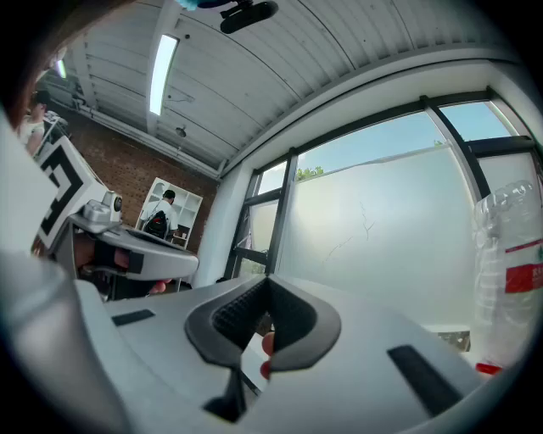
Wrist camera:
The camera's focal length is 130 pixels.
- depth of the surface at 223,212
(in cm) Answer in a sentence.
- In this image, the depth of the surface at 223,212 is roughly 198.5 cm.
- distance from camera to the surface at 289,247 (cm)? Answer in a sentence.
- The distance between the lens and the surface at 289,247 is 123.9 cm.
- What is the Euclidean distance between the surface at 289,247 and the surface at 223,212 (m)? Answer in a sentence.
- The estimated distance from the surface at 223,212 to the surface at 289,247 is 1.259 m.
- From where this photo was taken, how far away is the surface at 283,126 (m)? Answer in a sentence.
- The range from the camera to the surface at 283,126 is 1.472 m.
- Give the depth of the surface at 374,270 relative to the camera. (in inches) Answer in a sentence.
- Seen from the camera, the surface at 374,270 lies at a depth of 25.7 in.
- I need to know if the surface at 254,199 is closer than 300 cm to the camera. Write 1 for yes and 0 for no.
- 1
